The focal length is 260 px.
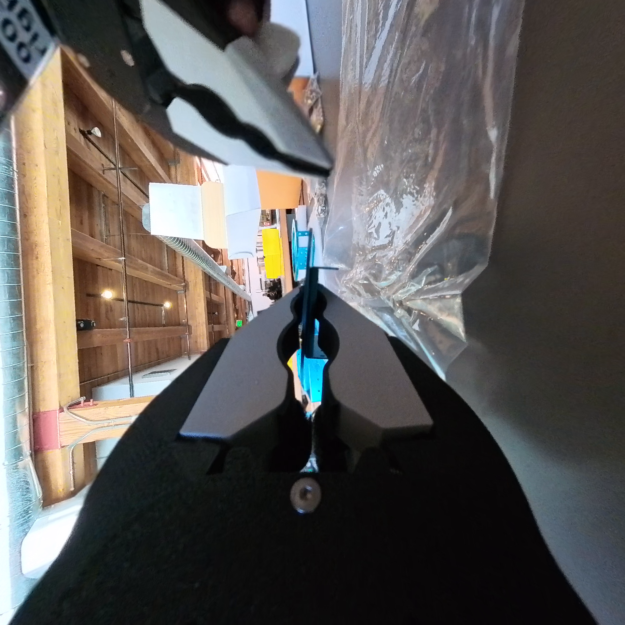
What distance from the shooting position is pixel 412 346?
14.3 centimetres

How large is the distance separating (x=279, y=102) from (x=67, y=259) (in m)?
3.41

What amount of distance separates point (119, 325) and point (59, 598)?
550.1 centimetres

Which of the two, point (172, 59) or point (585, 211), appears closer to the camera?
point (585, 211)

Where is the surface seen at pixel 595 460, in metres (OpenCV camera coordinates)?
(0.068, 0.036, 0.063)

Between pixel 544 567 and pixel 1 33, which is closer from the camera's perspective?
pixel 544 567

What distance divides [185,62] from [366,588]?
0.19 meters

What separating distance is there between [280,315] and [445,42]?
0.407 feet

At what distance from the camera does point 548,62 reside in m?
0.07

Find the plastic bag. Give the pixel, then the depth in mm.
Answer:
(406, 169), 136 mm

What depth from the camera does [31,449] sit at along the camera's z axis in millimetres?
2066

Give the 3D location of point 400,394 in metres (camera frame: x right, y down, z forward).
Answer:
(0.025, 0.023, 0.074)

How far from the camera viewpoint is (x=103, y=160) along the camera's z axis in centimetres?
435.8

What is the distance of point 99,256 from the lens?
366.7cm

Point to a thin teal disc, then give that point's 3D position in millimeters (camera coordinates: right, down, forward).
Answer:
(309, 311), at (-1, -1, 121)

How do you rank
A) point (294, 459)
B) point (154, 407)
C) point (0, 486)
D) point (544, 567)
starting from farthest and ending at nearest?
point (0, 486)
point (294, 459)
point (154, 407)
point (544, 567)

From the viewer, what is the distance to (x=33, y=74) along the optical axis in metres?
0.13

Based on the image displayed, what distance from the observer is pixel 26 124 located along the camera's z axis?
2.35m

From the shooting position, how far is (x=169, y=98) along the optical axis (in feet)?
0.50
